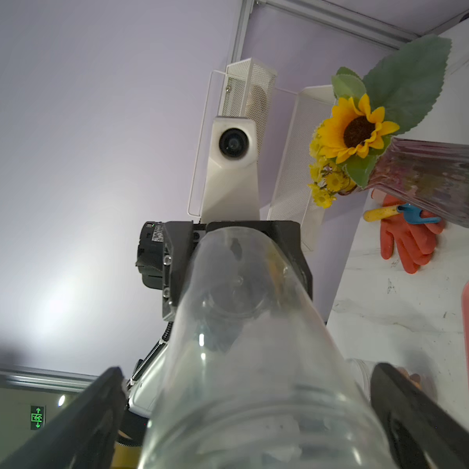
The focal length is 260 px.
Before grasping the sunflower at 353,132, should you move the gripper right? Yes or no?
Yes
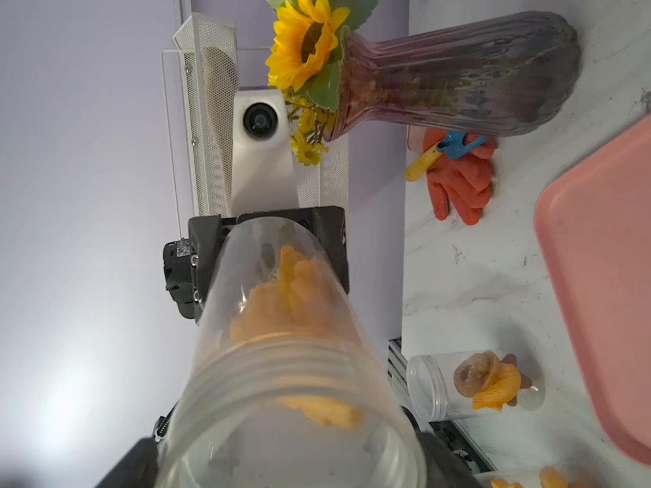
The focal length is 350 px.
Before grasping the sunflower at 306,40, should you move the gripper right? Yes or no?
Yes
